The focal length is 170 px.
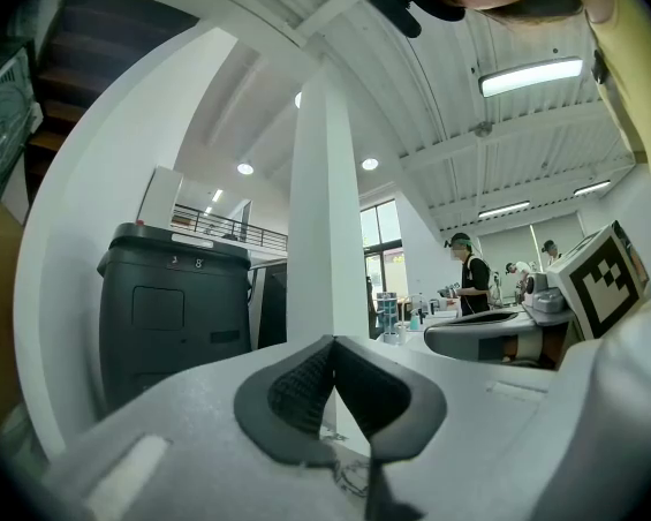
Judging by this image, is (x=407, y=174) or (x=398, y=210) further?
(x=398, y=210)

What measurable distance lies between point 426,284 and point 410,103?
468.3cm

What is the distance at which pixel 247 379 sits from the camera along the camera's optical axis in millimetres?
60

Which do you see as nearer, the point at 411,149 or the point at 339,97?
the point at 339,97

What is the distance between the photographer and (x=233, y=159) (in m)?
5.072

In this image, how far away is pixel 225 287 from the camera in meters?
0.576

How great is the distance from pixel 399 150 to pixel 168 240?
247.4 cm

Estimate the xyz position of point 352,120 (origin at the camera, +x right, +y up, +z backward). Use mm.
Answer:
(232, 1250, -1283)

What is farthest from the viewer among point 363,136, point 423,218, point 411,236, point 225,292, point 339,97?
point 411,236

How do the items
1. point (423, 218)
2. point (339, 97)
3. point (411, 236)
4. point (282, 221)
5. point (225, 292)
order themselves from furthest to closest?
point (282, 221) > point (411, 236) > point (423, 218) > point (339, 97) > point (225, 292)

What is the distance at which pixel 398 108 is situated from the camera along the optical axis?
1.338m

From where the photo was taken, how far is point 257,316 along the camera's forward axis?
0.919 meters

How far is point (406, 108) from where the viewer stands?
4.347 feet

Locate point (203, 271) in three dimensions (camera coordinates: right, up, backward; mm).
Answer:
(-407, -39, -516)

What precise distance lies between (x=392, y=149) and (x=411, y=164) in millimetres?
402

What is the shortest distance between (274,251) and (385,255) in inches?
156.34

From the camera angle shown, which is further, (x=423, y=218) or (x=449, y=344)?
(x=423, y=218)

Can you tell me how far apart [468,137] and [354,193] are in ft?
6.847

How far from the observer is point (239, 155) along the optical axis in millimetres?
4908

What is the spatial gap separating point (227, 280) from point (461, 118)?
2.581 m

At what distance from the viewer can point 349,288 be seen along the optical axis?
572 mm

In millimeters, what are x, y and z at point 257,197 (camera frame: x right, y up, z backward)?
(-2530, 2317, -6002)

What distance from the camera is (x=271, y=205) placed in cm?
640.2
